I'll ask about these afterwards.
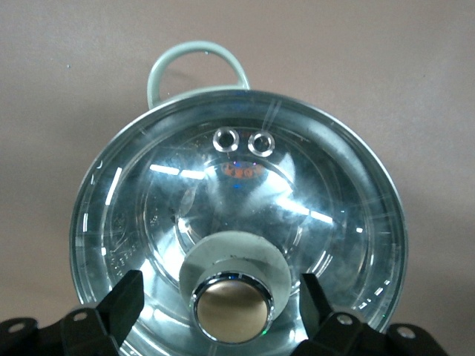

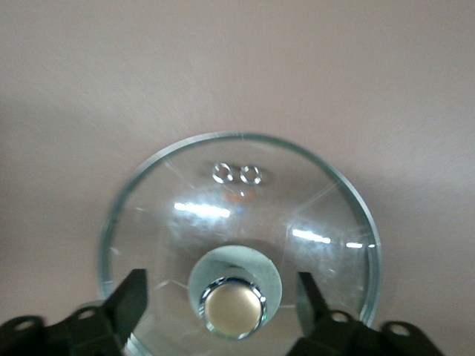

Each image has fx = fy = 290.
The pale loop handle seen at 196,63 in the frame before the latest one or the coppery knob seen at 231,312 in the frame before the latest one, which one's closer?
The coppery knob.

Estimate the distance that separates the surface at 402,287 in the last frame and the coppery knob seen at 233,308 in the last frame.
15.4 centimeters.

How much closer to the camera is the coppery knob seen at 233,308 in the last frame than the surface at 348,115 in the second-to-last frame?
13.2 centimeters.

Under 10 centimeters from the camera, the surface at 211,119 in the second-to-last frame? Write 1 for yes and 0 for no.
0

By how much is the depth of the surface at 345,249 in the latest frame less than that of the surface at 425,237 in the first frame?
10.1 centimeters.

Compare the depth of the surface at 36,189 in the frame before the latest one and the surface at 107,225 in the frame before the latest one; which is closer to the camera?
The surface at 107,225 in the frame before the latest one.

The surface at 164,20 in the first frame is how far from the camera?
29.6 centimeters.

